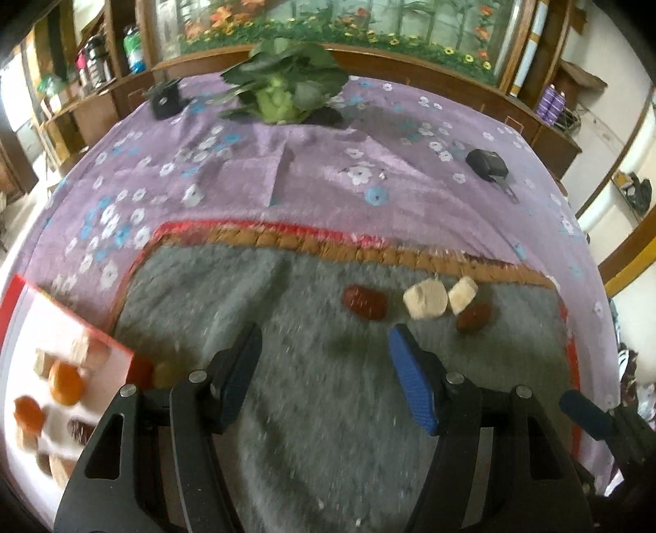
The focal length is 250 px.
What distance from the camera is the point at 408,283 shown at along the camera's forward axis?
0.556 ft

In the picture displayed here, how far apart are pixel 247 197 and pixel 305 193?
52 mm

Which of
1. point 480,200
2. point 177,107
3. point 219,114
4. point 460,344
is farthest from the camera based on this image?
point 177,107

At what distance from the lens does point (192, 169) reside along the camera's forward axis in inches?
9.05

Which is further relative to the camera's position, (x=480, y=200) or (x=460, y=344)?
(x=480, y=200)

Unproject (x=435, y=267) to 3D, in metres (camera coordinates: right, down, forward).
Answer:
(0.082, -0.001, 0.176)

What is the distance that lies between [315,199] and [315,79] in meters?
0.15

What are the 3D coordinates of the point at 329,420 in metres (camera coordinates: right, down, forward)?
(0.002, 0.085, 0.123)

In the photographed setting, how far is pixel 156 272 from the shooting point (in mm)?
157

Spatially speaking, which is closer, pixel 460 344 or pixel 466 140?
pixel 460 344

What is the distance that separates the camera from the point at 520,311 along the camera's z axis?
0.16 meters

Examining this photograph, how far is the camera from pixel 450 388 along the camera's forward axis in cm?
6.8

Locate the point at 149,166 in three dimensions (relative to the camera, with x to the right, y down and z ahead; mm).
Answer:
(-214, -123, 236)

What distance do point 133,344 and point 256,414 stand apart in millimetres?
97

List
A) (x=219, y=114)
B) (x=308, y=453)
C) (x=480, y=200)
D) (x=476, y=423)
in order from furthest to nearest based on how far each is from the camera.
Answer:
(x=219, y=114) → (x=480, y=200) → (x=308, y=453) → (x=476, y=423)

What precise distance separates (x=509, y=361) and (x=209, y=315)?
0.710 ft

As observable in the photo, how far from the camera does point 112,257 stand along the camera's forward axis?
169 millimetres

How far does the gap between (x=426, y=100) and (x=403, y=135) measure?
20.7 centimetres

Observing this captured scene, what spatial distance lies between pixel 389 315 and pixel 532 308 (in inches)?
5.34

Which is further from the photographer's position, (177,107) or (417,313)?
(177,107)

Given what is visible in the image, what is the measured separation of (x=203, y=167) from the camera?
23.0cm

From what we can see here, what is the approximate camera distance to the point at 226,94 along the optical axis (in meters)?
0.24

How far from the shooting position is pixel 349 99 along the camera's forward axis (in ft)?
1.16
